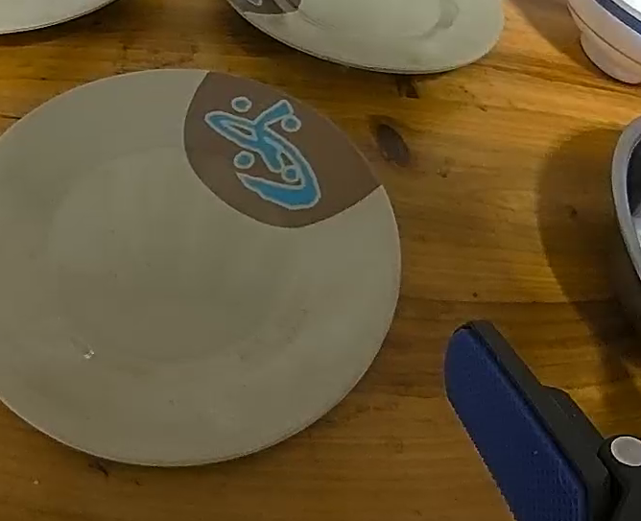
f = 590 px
Tell me how far it is between the spot at pixel (461,358) and the spot at pixel (356,145). Report lengths in mm. Answer in JSON. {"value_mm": 118}
Tell me the distance from the camera to the spot at pixel (356,145). Report lengths in mm. Answer in JSON. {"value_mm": 214}
What distance is the spot at pixel (207,220) from the camera at? Report lengths in mm. Answer in JSON. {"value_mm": 200}
Which object lies further away from the lens, the spot at pixel (486,261) or the spot at pixel (235,465)? Answer in JSON. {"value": "spot at pixel (486,261)"}
How much more distant from the viewpoint is the spot at pixel (520,142) than the spot at pixel (510,358)? Report lengths in mm. Answer in JSON. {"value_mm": 151}
